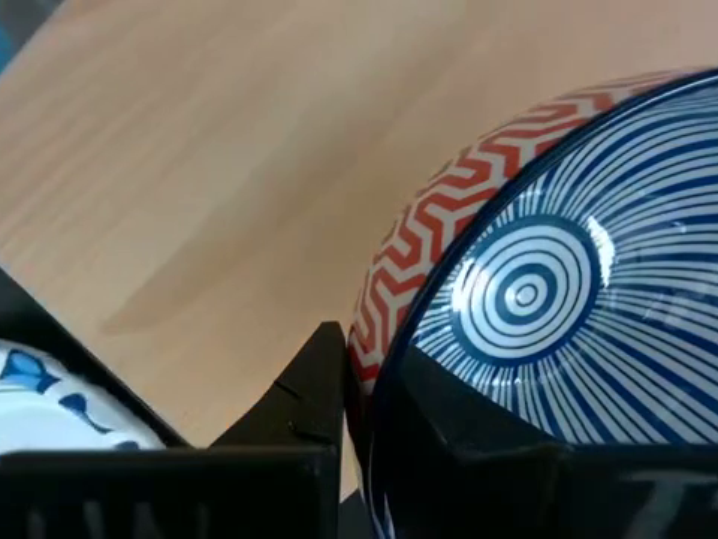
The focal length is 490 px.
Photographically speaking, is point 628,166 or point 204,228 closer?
point 628,166

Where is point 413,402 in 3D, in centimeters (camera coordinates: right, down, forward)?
(0.8, 1.9, 7.2)

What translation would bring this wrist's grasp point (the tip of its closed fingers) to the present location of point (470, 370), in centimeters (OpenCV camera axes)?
(2.7, 0.8, 2.2)

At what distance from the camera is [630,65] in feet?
0.563

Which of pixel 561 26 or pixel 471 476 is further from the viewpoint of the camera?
pixel 561 26

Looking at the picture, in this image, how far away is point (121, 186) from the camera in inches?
6.47

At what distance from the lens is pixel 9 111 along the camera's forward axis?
15.7 cm

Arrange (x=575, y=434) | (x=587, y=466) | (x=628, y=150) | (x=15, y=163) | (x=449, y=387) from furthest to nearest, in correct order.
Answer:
1. (x=15, y=163)
2. (x=575, y=434)
3. (x=628, y=150)
4. (x=449, y=387)
5. (x=587, y=466)

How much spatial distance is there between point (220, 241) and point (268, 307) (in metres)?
0.029

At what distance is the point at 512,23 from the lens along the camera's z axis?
16.6 cm

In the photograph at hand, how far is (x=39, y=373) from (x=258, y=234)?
10.3 cm

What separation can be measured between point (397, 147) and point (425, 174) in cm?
1.3

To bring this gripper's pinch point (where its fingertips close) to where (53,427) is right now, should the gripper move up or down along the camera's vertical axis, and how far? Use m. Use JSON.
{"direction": "down", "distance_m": 0.044}

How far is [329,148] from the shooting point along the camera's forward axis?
0.167 metres

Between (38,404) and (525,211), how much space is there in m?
0.189

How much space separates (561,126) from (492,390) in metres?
0.076

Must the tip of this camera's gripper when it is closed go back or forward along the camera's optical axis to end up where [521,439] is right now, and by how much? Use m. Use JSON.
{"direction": "back", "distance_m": 0.048}

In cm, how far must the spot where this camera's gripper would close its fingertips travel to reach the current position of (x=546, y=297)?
5.4

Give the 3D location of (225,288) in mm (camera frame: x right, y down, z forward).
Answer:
(-48, 7, 171)

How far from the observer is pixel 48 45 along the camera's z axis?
15.4 cm

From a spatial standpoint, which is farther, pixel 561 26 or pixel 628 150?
pixel 561 26

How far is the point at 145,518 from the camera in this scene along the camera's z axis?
0.036m

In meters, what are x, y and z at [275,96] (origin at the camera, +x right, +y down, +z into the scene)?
(-0.028, -0.059, 0.164)

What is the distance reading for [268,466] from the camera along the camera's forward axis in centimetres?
3.5

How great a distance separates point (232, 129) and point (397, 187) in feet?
0.197

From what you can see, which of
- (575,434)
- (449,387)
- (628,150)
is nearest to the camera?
(449,387)

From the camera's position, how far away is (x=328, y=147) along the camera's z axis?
167mm
